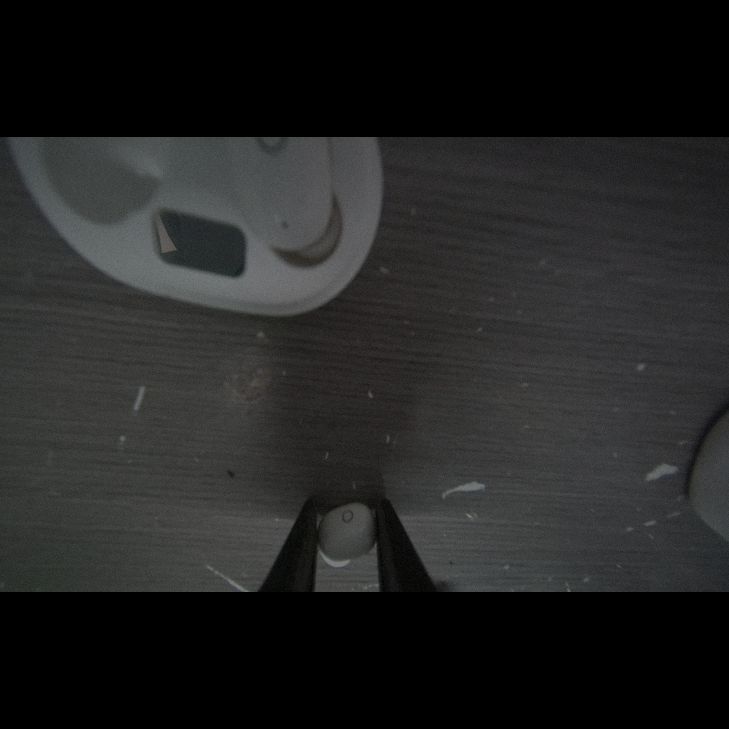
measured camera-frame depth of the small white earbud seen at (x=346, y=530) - 0.090 m
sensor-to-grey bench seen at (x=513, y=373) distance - 0.078 m
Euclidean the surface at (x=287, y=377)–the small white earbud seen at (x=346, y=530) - 0.056 m
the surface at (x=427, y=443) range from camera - 0.087 m
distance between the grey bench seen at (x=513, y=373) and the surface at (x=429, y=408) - 0.027 m
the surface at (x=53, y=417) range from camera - 0.078 m
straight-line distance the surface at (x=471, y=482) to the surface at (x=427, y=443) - 0.026 m
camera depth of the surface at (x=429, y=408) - 0.082 m
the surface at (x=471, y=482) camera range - 0.095 m
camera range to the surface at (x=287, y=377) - 0.076 m
